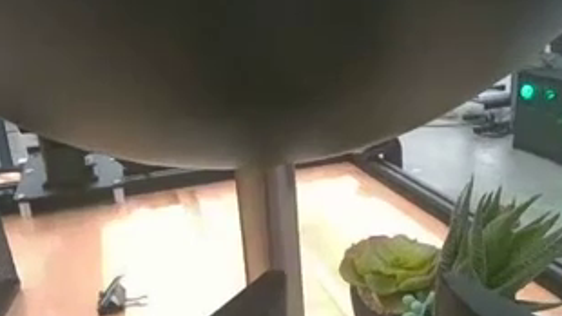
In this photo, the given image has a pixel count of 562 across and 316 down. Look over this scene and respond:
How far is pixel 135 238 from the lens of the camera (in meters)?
0.630

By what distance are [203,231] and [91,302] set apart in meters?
0.157

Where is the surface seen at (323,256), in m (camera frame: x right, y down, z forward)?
(0.041, 0.094, 0.554)

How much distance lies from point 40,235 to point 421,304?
474mm

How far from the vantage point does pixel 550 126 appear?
3141 millimetres

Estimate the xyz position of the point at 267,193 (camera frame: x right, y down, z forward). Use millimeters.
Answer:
(-3, 9, 145)

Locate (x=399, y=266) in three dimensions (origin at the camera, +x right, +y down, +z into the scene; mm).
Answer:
(76, 69, 372)

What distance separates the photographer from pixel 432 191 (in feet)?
2.208

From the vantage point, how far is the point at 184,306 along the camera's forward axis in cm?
48.7

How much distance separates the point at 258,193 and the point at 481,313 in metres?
0.073

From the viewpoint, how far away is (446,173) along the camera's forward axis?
3041 millimetres

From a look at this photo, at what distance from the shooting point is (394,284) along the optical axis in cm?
36.0

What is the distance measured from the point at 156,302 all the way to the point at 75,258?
138 millimetres

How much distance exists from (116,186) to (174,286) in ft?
0.854

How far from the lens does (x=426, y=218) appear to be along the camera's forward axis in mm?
626

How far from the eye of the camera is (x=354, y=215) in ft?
2.136

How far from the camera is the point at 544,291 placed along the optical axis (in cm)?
46.3

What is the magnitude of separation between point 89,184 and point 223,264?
0.270 meters
